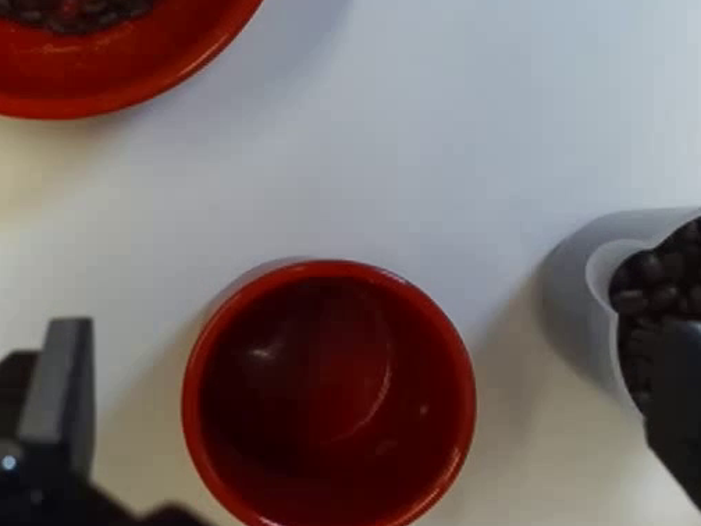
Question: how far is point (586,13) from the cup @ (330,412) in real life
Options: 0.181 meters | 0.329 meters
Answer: 0.181 meters

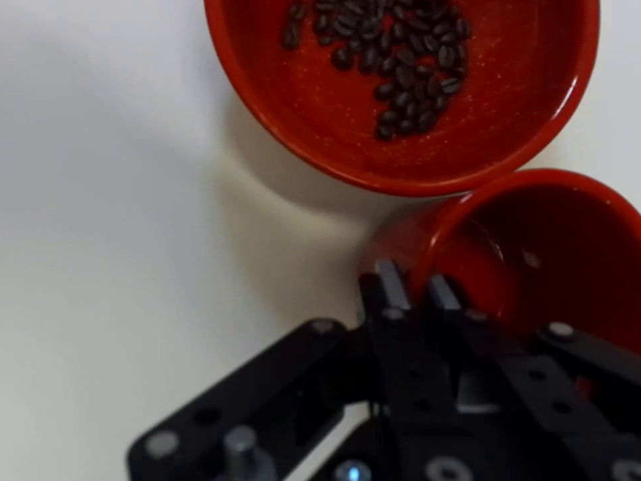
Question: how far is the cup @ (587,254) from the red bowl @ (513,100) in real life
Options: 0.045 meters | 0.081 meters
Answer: 0.081 meters

